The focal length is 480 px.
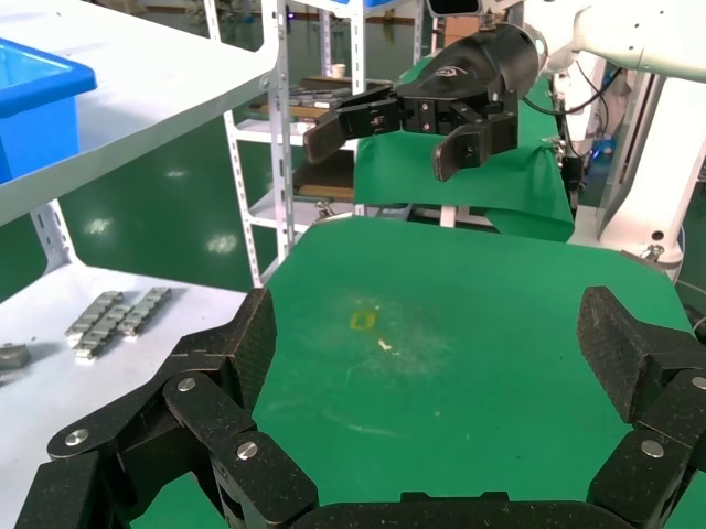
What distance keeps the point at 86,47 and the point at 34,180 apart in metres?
0.23

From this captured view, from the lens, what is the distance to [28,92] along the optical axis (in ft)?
1.04

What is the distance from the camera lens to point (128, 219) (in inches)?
115.33

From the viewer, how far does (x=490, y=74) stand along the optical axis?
15.43 inches

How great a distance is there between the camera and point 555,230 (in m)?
1.46

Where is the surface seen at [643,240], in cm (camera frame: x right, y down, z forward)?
(127.9, -10.5, 200.9)

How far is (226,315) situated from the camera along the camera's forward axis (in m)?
0.89

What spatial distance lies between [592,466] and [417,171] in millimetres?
1215

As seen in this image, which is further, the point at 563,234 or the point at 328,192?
the point at 328,192

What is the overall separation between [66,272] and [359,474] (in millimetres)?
818

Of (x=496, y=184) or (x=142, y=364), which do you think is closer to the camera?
(x=142, y=364)

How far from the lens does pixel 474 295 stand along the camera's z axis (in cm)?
70.8

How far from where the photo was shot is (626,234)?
2033mm

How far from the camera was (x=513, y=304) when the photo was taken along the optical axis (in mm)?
692

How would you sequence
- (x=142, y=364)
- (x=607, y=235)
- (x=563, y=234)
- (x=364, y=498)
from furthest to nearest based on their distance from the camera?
1. (x=607, y=235)
2. (x=563, y=234)
3. (x=142, y=364)
4. (x=364, y=498)

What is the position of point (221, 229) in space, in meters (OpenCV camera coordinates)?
(-0.756, -0.200, 2.849)

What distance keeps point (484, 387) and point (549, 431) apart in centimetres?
8.7

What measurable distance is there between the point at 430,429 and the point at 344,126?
32.6cm

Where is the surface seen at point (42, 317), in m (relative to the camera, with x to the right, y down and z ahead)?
(-0.543, 0.094, 0.882)

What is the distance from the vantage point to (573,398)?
0.54m

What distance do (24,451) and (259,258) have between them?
1.87m

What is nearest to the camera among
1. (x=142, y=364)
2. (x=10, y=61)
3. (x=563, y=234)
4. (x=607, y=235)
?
(x=10, y=61)

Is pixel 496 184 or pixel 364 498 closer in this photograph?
pixel 364 498
